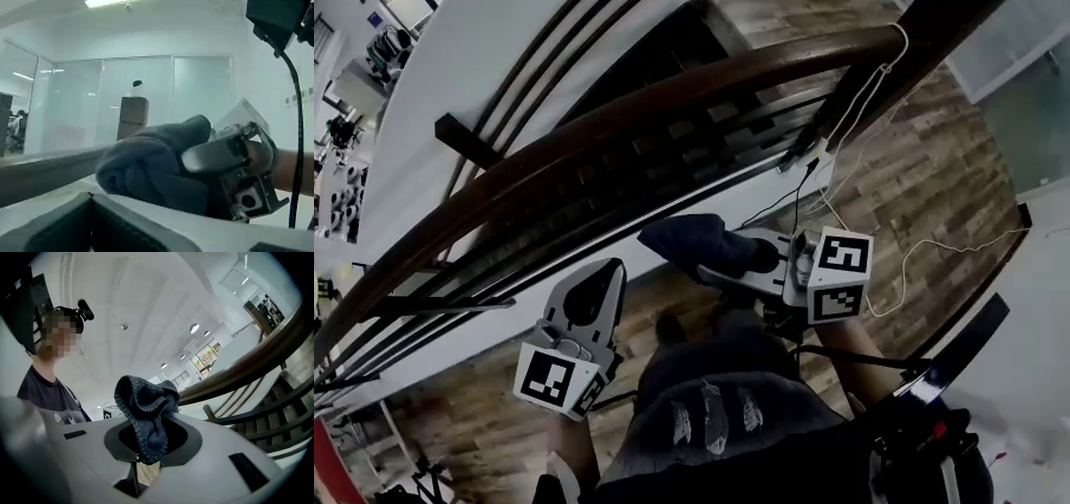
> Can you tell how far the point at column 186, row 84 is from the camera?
~3.08 m.
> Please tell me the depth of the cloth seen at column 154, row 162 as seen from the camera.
~0.18 m.
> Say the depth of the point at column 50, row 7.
~1.37 m.
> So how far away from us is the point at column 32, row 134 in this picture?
~3.16 m.
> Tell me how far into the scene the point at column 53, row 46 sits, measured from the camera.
~3.35 m.
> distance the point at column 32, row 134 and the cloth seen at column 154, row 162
~3.92 m.
